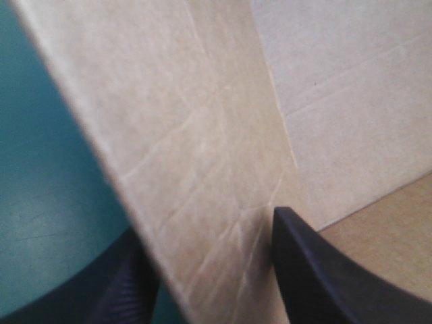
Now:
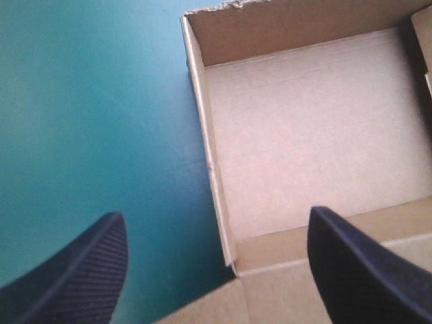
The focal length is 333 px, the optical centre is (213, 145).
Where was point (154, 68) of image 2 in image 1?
out of view
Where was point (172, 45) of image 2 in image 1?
out of view
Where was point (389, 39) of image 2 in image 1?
out of view
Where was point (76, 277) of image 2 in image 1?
on the gripper
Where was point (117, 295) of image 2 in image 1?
on the gripper
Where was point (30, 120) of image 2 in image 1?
out of view
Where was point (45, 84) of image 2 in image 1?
out of view
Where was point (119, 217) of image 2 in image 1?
on the gripper
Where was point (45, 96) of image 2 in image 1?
out of view
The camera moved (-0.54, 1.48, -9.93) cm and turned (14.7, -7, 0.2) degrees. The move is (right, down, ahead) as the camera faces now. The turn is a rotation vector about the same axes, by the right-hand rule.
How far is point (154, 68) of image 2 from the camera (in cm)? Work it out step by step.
In image 1: out of view, so can't triangulate
Depth by eye ≈ 34.6 cm
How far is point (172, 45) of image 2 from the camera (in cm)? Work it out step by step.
In image 1: out of view, so can't triangulate
Depth by eye ≈ 35.0 cm
